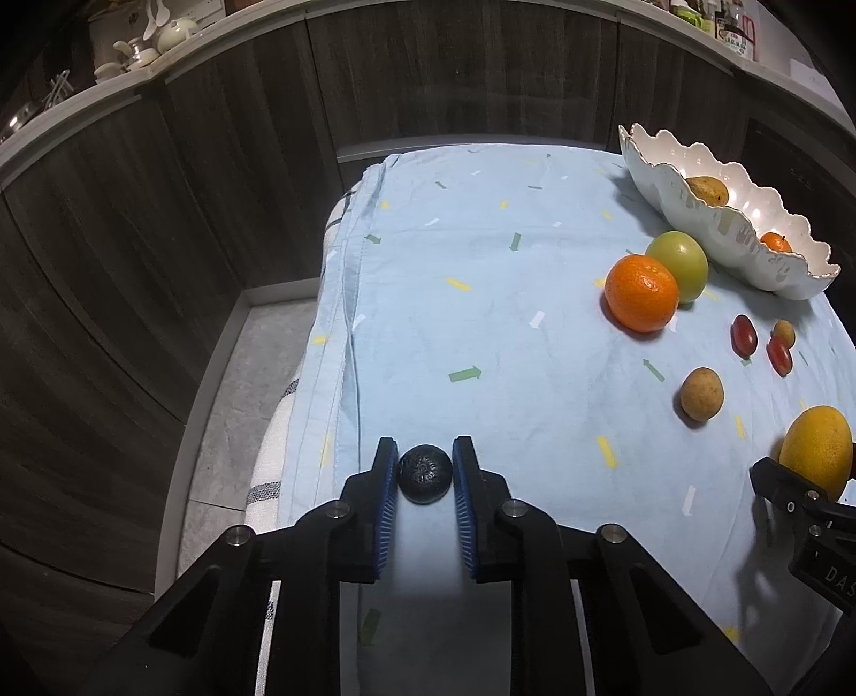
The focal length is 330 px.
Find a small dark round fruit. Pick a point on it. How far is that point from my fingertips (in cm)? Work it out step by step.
Where the fingertips would meet: at (423, 450), depth ≈ 13.1 cm
Small dark round fruit: at (426, 474), depth ≈ 11.2 cm
Forward = object depth - fingertip depth = 11.2 - 13.1 = -1.9 cm
Right of the fingertips ≈ 0.1 cm
Down from the fingertips ≈ 0.4 cm
Total distance = √(forward² + right² + down²) = √((-1.9)² + 0.1² + 0.4²) = 1.9 cm
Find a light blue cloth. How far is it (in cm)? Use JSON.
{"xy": [481, 300], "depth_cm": 17.3}
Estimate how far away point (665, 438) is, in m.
0.118
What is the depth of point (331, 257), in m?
0.203
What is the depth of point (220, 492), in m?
0.598
